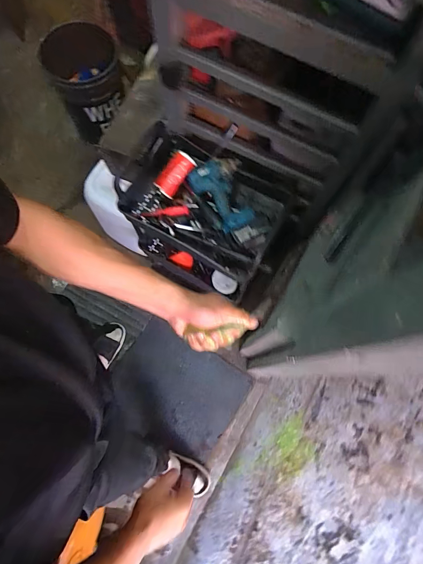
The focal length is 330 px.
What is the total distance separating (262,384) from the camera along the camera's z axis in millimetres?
1321

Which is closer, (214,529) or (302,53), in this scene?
(302,53)

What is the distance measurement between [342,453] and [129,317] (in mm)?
1001

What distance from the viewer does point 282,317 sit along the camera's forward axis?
2.850ft

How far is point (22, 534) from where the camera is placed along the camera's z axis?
347mm

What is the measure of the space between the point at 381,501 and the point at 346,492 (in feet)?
0.436

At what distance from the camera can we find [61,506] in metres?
0.394

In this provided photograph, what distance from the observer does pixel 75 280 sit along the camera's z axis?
447 millimetres

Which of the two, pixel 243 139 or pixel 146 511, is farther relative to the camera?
pixel 243 139

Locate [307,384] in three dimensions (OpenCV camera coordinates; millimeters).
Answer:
(388, 414, 1349)

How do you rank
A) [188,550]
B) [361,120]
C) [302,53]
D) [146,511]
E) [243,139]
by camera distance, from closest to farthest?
[146,511], [302,53], [361,120], [243,139], [188,550]

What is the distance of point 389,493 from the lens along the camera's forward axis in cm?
126.4

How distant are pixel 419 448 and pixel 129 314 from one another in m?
1.269

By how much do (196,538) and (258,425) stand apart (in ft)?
1.463

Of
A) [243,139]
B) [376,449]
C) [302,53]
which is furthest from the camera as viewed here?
[376,449]

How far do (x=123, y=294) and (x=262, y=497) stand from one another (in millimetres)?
1150

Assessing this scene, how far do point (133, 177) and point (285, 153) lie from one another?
0.519 meters

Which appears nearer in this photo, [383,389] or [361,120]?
[361,120]

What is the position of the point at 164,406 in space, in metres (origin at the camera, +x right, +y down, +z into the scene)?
(-0.189, 0.497, 1.343)

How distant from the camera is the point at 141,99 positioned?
41.07 inches

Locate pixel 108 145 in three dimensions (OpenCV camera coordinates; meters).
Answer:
(-0.303, -0.405, 0.999)

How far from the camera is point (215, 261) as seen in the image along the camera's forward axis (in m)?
0.861

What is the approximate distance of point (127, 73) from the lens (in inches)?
56.62
